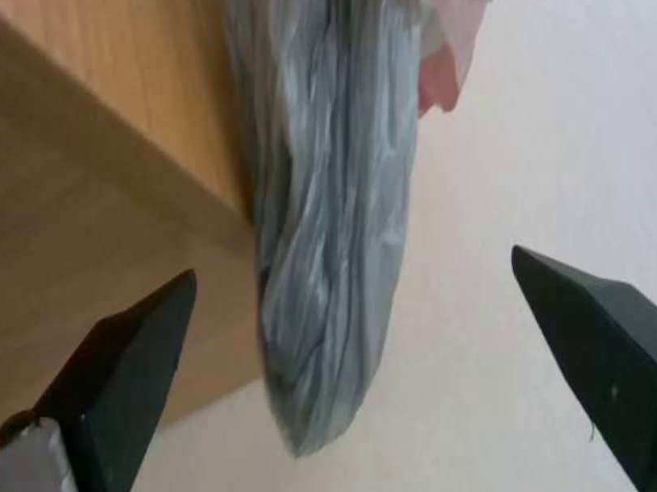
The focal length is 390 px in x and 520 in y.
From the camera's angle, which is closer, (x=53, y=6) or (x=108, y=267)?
(x=53, y=6)

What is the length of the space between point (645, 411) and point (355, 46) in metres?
0.087

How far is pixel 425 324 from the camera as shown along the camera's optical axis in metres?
0.300

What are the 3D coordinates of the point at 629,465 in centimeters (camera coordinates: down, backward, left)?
(3.4, -8.3, -6.3)

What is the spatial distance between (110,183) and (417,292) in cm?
24.8

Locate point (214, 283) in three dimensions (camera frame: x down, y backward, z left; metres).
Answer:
(0.011, -0.152, 0.044)

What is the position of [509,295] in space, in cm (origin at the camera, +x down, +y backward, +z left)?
(2.7, -28.8, -13.1)

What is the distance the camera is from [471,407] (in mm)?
281

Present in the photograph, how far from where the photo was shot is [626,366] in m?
0.082

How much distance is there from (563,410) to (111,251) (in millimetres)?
280

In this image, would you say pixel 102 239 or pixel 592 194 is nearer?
pixel 102 239

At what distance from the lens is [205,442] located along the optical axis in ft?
1.086

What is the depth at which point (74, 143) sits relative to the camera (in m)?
0.078

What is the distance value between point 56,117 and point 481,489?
0.951ft

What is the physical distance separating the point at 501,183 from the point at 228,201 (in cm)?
25.0

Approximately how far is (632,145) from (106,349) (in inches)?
13.39

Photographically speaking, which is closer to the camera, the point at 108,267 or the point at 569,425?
the point at 108,267

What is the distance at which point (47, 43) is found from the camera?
63mm

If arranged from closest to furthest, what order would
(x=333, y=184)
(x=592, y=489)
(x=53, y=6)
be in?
(x=53, y=6) < (x=333, y=184) < (x=592, y=489)

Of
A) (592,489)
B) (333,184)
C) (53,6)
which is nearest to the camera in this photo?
(53,6)

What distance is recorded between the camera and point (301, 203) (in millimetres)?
98

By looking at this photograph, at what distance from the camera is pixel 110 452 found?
79 mm

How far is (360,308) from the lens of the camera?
10.3 centimetres
